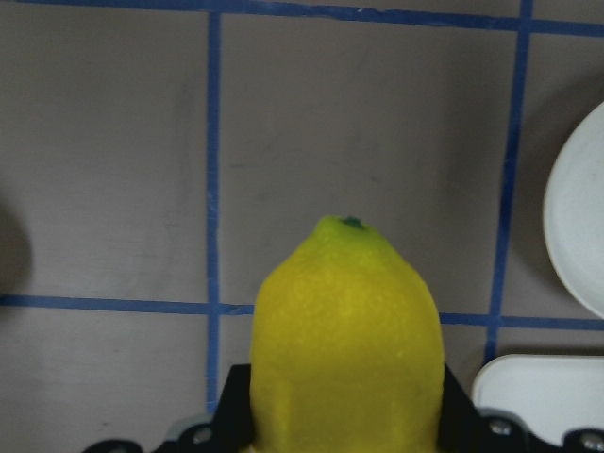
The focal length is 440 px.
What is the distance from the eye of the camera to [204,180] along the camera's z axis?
0.349m

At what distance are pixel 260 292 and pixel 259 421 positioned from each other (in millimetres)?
36

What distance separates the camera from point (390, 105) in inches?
13.45

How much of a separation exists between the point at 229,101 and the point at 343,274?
25.7 centimetres

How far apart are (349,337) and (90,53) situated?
32.3 cm

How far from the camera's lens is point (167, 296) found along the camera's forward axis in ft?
1.195

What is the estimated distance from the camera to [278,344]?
116mm

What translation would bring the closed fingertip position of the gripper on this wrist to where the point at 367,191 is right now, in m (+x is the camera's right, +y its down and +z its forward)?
(0.039, -0.086, 0.192)

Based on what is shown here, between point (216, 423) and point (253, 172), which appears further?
point (253, 172)

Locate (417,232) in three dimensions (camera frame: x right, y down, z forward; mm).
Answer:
(93, 5, 359)

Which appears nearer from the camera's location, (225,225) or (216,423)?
(216,423)

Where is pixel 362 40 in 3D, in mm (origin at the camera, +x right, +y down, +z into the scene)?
(45, -142, 333)

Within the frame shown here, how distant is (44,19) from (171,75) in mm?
102

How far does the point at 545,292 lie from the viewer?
1.211ft

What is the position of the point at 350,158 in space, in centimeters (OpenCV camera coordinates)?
(3.7, -5.4, 34.8)

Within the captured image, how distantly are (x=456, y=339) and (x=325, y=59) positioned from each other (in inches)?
9.99

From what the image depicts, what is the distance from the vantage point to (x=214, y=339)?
0.371m

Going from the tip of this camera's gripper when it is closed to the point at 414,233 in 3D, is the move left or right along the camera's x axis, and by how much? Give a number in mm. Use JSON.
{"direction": "right", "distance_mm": 79}

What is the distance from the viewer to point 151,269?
36.0cm

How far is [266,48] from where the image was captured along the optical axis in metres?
0.333

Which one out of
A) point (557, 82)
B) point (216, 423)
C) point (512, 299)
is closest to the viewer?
point (216, 423)

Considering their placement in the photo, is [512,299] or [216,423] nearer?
[216,423]

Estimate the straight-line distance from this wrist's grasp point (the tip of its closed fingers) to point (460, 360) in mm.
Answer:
256

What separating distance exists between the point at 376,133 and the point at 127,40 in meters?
0.202

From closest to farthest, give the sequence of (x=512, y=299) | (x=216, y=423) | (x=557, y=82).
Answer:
(x=216, y=423) → (x=557, y=82) → (x=512, y=299)

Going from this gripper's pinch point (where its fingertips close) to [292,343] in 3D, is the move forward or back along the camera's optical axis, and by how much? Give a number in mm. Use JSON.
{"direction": "back", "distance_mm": 47}

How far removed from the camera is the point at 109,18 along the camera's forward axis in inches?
12.90
